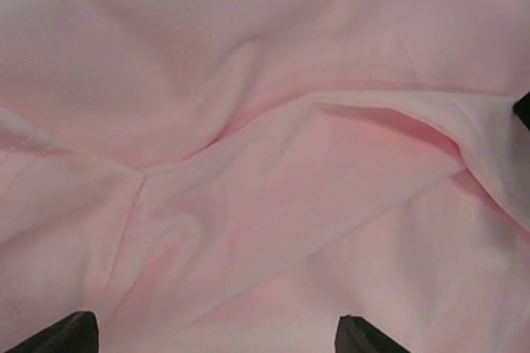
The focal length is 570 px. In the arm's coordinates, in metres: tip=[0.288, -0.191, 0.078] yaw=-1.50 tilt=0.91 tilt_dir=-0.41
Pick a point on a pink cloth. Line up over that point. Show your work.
Pink cloth: pixel (251, 151)
Going straight down, the gripper lands at: (133, 294)
Error right in the image ≈ 0.048 m
Error up in the image ≈ 0.052 m
Image right, in the arm's axes = (cos(yaw), sin(yaw)) = (cos(-1.50), sin(-1.50)) = (0.071, -0.997)
Image up, in the arm's axes = (-sin(yaw), cos(yaw)) = (0.997, 0.071)
Move = error right × image right + error up × image up = 0.048 × (0.071, -0.997) + 0.052 × (0.997, 0.071) = (0.055, -0.044) m
Goal = tip + move = (0.288, -0.191) + (0.055, -0.044) = (0.343, -0.235) m
Length of the move = √(0.055² + (-0.044)²) = 0.070 m
Lined up to begin with (within 0.02 m)? 0.070 ≥ 0.02, so no
